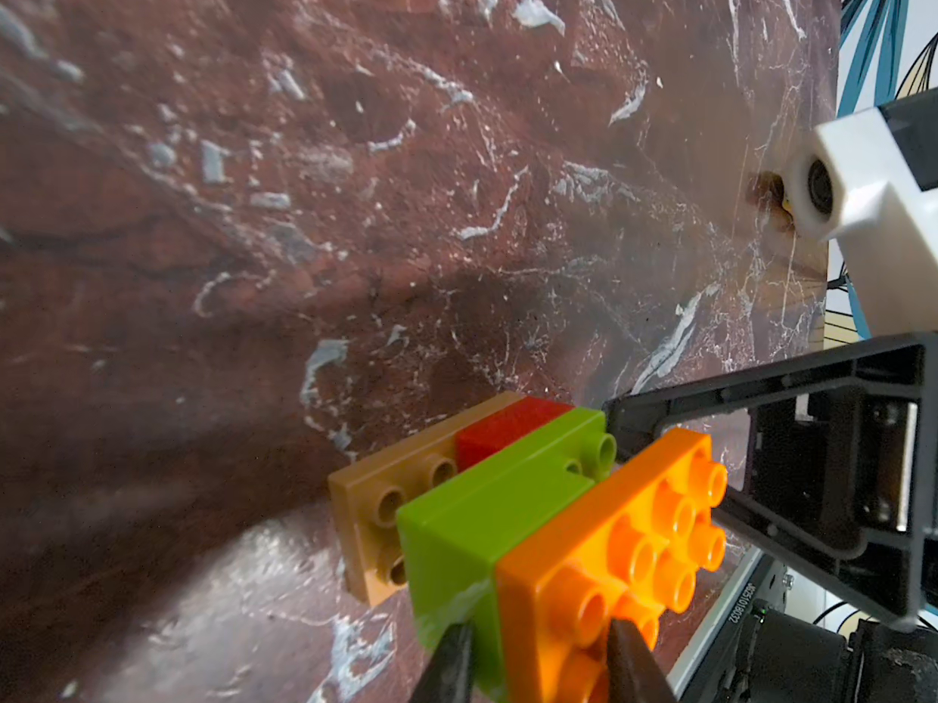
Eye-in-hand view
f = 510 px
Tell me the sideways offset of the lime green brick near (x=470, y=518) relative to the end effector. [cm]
Approximately 1.2 centimetres left.
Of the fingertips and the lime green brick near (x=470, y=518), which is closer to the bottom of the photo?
The fingertips are nearer the bottom of the photo than the lime green brick near (x=470, y=518).
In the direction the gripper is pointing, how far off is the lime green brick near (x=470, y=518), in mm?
Around 10 millimetres to go.
